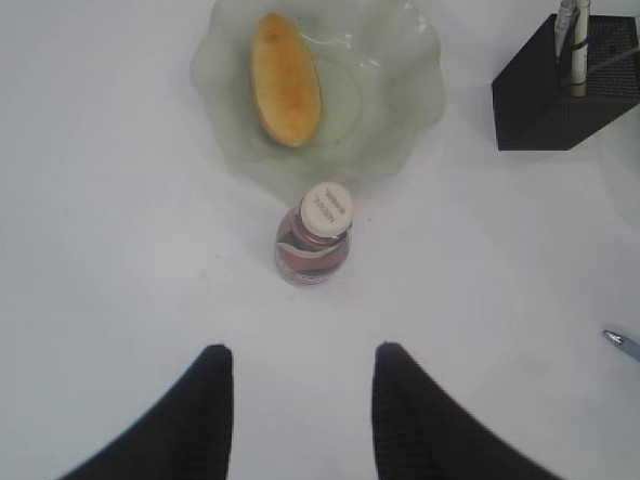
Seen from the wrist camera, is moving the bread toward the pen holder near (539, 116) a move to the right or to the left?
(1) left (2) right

(2)

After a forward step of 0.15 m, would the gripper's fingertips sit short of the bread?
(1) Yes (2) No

(1)

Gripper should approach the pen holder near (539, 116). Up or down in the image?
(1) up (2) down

(1)

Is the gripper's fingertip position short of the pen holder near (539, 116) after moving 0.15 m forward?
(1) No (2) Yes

(2)

